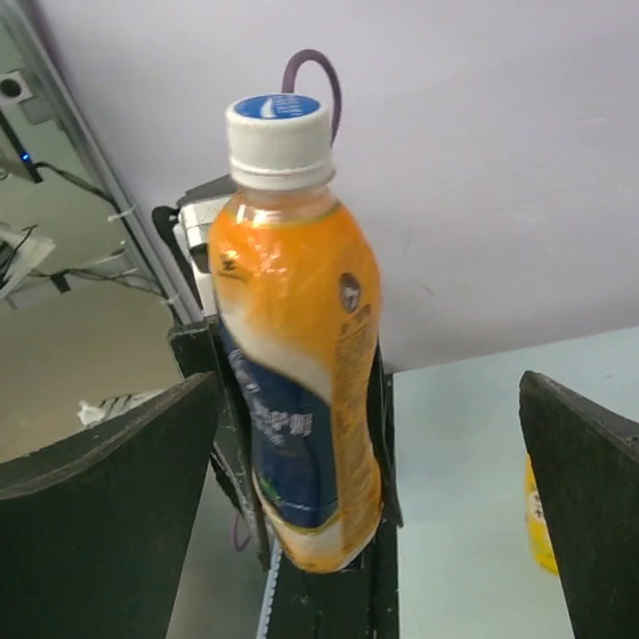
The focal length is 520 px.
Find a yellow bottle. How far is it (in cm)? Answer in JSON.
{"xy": [293, 266], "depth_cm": 15.5}
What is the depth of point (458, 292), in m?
0.88
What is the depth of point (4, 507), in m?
0.06
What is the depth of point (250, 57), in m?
0.69
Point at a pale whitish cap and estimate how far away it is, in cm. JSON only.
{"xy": [278, 132], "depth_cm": 14.5}
